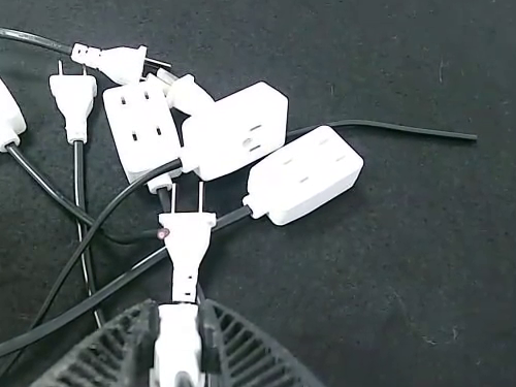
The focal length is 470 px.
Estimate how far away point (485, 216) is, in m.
0.22
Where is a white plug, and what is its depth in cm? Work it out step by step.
Pixel: (310, 171)
Endpoints: (250, 207), (350, 147)
Size in the image = √((350 − 250)² + (207 − 147)²) = 117 px
Actual size ≈ 5.4 cm
Depth = focal length × actual size ÷ size in the image = 470 × 5.4 ÷ 117 = 21.7 cm
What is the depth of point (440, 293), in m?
0.21
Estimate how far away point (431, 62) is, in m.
0.26
